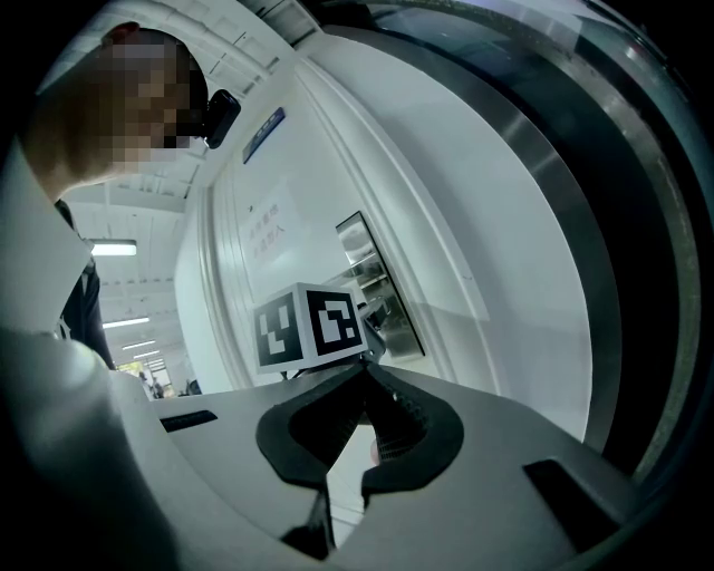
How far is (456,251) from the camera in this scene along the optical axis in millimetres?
219

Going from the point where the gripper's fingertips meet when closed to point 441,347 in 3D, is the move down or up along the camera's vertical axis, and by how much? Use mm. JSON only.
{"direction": "down", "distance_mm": 53}

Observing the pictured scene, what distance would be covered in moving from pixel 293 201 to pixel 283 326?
17.35 inches

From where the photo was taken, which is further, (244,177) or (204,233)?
(204,233)

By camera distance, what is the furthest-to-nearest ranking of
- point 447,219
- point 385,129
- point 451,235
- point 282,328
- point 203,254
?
point 203,254 → point 385,129 → point 447,219 → point 451,235 → point 282,328

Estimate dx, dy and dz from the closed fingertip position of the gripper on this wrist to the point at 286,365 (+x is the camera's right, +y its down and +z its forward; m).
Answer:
(-0.046, 0.008, 0.004)

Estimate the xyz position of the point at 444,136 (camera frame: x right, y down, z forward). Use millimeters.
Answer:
(162, -273, 238)

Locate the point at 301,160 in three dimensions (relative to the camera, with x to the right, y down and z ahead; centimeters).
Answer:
(-17.1, -36.9, 43.1)

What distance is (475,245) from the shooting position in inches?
9.23

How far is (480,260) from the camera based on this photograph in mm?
233

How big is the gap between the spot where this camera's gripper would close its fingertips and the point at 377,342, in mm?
71

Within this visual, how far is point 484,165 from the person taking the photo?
21.4 cm

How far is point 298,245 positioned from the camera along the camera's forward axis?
438 millimetres

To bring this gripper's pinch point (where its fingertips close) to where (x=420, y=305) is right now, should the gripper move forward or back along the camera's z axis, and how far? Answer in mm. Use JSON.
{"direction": "forward", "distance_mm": 161}

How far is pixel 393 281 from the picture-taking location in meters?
0.32

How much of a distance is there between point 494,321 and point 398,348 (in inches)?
7.07

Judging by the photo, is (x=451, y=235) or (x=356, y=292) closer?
(x=451, y=235)

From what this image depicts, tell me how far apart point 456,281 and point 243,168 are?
923 millimetres

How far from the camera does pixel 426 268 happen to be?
252 millimetres

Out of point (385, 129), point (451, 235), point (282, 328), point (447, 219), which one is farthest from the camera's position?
point (385, 129)

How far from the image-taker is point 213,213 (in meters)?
0.75

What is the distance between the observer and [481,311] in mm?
205

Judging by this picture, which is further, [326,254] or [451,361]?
[326,254]

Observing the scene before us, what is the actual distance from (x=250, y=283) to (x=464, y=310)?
64.3cm

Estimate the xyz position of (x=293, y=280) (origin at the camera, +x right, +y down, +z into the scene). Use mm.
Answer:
(-178, -4, 449)

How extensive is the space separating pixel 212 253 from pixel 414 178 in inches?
37.92

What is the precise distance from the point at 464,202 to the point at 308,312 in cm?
28.7
